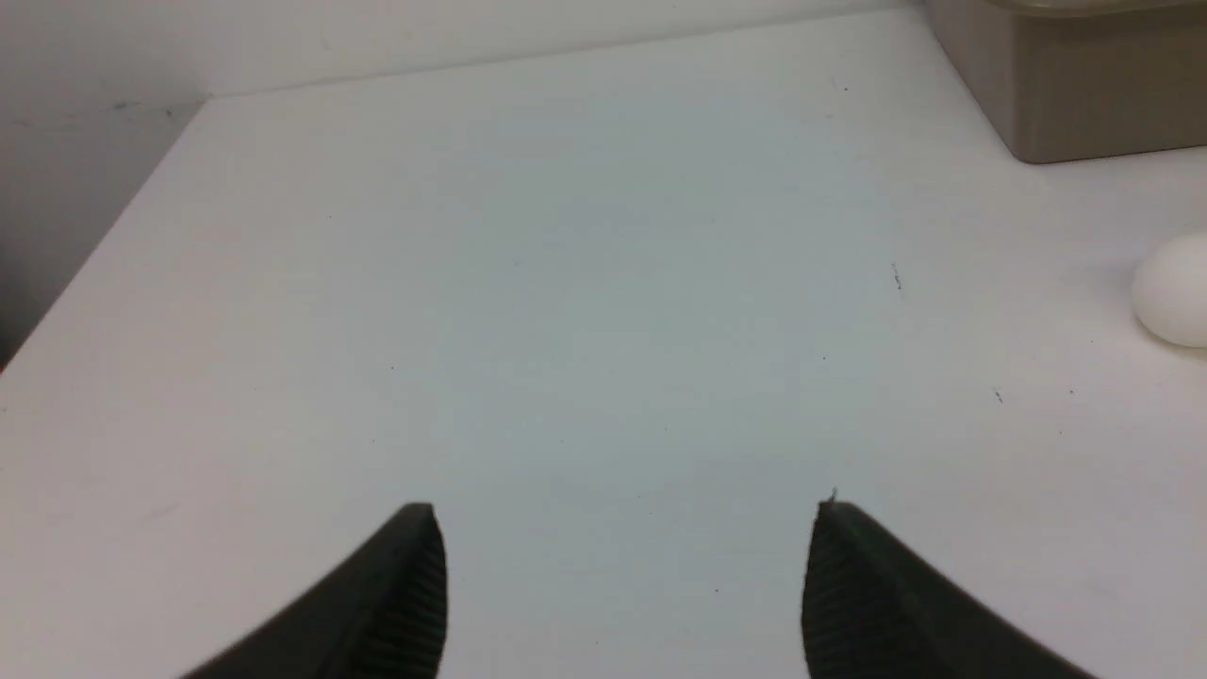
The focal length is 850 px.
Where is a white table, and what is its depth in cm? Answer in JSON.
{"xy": [566, 282], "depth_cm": 38.5}
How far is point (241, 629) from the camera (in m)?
0.275
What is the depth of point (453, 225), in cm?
43.0
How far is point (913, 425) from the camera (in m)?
0.301
